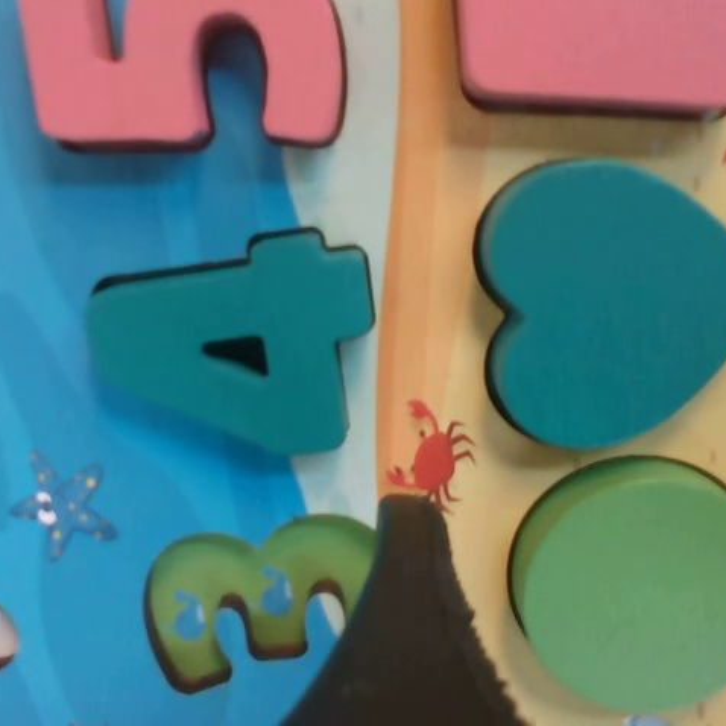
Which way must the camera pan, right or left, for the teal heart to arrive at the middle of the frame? Right.
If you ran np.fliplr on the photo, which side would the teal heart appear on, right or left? Left.
